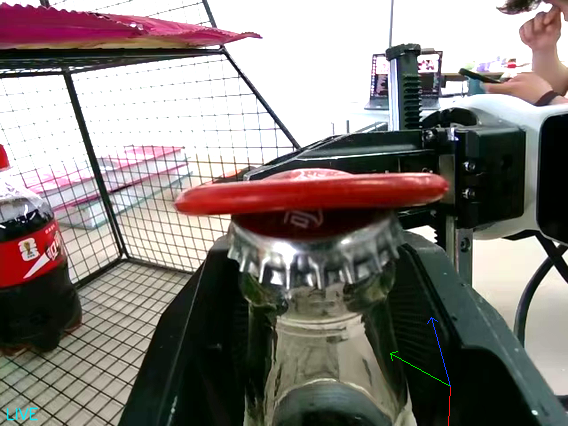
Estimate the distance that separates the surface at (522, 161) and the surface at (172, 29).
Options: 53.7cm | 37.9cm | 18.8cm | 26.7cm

18.8cm

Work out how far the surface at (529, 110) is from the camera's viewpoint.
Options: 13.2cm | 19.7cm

13.2cm

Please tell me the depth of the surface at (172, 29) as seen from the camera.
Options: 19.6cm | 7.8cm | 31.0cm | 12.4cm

19.6cm

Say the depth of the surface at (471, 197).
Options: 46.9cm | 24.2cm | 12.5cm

12.5cm

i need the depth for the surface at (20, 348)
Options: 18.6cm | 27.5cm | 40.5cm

27.5cm

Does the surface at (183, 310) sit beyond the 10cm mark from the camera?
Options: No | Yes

No

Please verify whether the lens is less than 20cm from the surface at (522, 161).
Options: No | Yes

Yes

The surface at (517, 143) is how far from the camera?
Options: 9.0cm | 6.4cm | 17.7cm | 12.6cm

12.6cm

